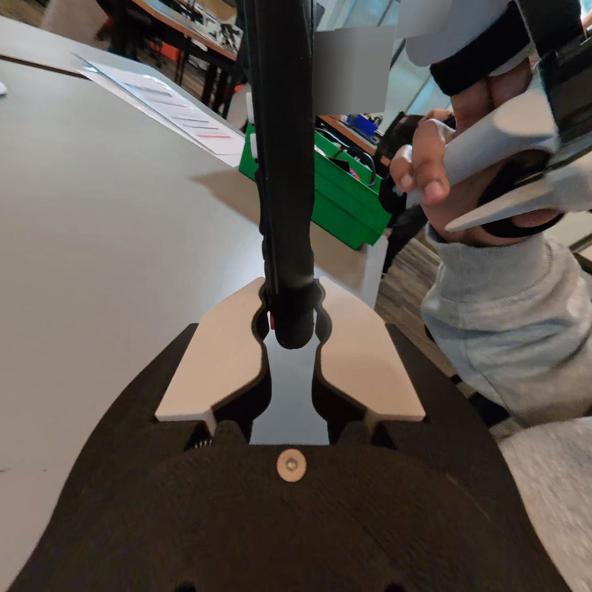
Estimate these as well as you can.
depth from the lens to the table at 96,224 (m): 0.215
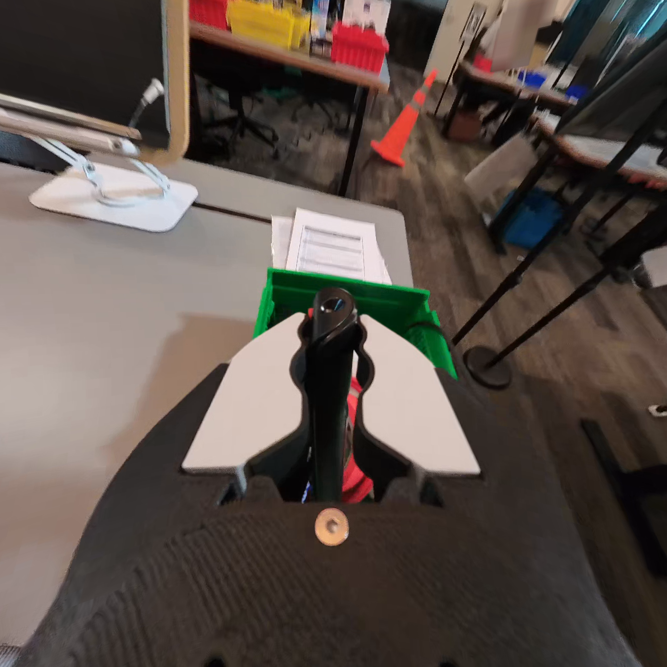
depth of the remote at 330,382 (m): 0.129
